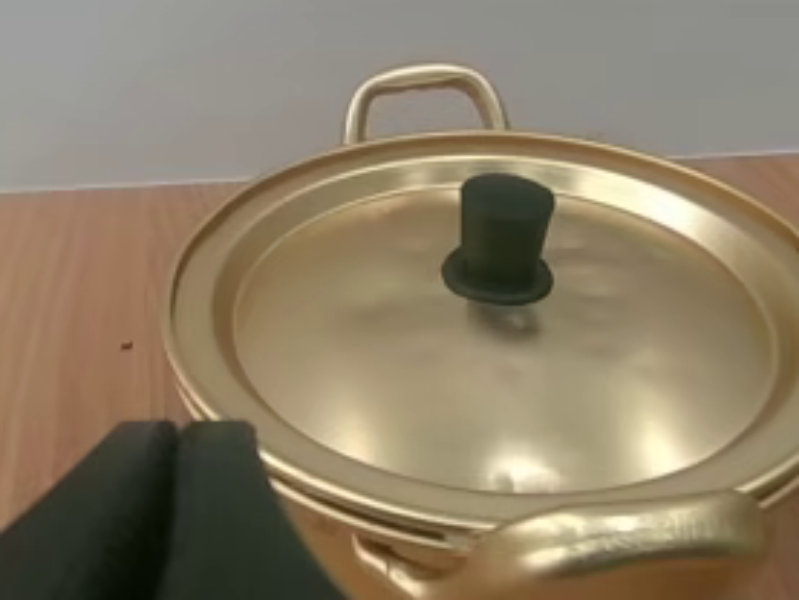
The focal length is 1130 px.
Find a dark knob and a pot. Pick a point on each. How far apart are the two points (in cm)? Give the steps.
Dark knob: at (497, 269), depth ≈ 26.9 cm
Pot: at (535, 370), depth ≈ 25.0 cm
Gap across the image ≈ 2.2 cm
Depth gap = 26.9 − 25.0 = 1.9 cm
Distance = √(gap across the image² + depth gap²) = √(2.2² + 1.9²) = 2.9 cm
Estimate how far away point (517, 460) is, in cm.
23.0
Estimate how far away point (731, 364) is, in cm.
25.5
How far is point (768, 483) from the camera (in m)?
0.21
